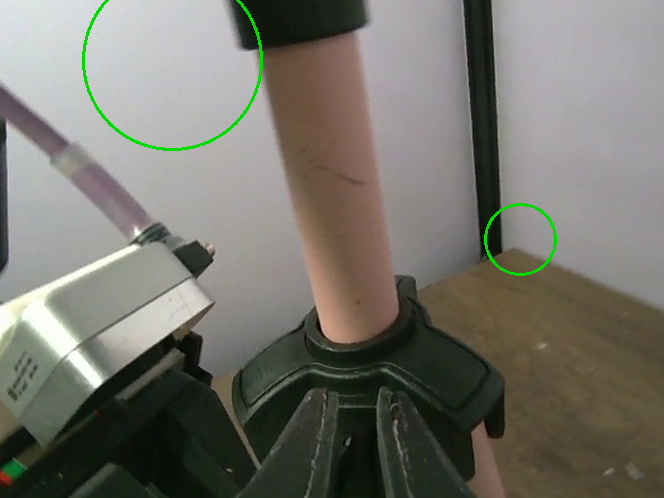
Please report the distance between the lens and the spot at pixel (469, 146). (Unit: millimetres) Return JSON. {"answer_mm": 800}
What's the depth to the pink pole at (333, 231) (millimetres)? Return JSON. {"answer_mm": 106}
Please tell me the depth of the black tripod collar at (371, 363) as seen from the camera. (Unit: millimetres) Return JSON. {"answer_mm": 112}
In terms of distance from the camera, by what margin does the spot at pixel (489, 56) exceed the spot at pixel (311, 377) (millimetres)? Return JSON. {"answer_mm": 608}
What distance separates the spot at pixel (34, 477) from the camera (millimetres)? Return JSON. {"answer_mm": 136}
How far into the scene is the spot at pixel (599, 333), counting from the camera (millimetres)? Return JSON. {"answer_mm": 579}
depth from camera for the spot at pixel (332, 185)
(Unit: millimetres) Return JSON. {"answer_mm": 101}
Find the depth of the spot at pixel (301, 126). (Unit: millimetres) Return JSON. {"answer_mm": 97}
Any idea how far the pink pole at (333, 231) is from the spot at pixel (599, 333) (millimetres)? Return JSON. {"answer_mm": 582}
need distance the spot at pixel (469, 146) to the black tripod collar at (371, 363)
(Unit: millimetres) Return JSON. {"answer_mm": 748}
